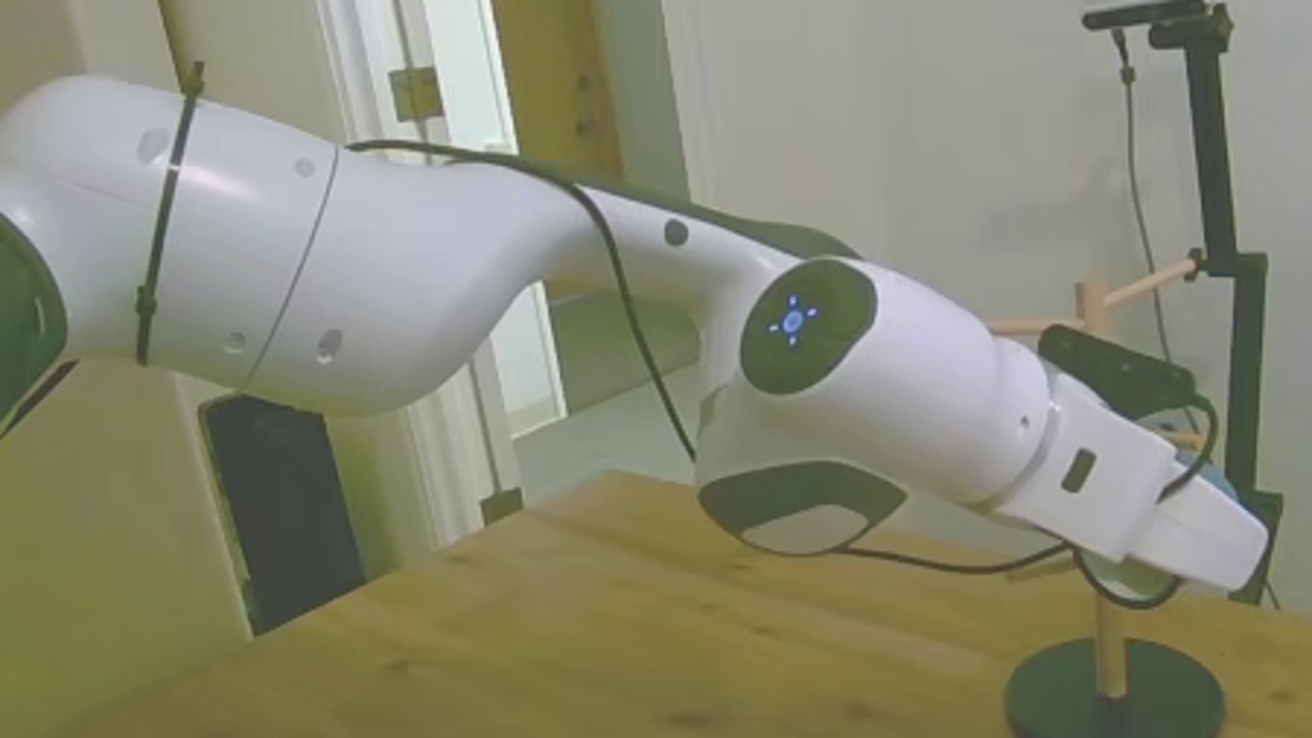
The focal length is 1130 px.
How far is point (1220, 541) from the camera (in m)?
0.537
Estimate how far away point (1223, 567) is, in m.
0.542
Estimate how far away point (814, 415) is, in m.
0.494
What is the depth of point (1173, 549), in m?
0.530
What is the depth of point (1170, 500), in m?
0.532
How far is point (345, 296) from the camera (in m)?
0.395
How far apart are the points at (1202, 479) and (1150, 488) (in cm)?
3.0
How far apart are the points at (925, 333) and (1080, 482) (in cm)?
11.2
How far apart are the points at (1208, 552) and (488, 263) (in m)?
0.354
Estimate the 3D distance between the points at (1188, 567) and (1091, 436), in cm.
7.6
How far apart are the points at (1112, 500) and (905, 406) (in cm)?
11.2
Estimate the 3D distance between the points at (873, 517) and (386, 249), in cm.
24.4
